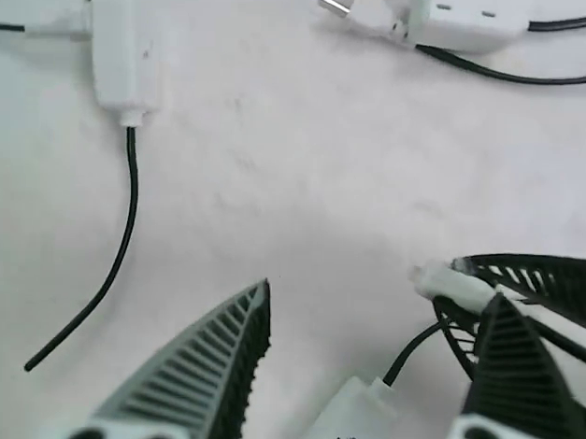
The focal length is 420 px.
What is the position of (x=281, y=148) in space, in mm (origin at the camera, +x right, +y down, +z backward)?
(-6, -38, -226)

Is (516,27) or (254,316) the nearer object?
(254,316)

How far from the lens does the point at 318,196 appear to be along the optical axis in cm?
22.7

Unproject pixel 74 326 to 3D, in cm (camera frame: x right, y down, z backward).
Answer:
(-11.1, 5.4, -21.6)

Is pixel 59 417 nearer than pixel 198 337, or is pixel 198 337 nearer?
pixel 198 337

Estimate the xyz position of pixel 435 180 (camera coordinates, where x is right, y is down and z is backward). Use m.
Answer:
(0.076, -0.021, -0.225)

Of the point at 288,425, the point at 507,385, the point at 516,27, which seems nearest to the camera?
the point at 507,385

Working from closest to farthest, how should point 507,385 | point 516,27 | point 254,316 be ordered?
point 507,385 → point 254,316 → point 516,27

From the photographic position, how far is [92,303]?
219mm

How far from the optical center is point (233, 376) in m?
0.091

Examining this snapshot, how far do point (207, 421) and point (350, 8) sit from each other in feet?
0.665

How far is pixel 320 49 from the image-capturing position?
222mm

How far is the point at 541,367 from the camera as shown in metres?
0.089

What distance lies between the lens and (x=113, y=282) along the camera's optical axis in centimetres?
23.3

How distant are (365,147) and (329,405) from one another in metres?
0.140

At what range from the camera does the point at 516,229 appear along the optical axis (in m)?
0.225

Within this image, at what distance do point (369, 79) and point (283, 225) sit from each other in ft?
0.293

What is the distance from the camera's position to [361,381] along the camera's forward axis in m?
0.232

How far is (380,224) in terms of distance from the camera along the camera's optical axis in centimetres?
22.7

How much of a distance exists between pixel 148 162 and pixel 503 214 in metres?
0.192

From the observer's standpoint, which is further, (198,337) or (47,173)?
(47,173)

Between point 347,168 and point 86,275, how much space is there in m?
0.154

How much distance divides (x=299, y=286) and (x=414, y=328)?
0.066m
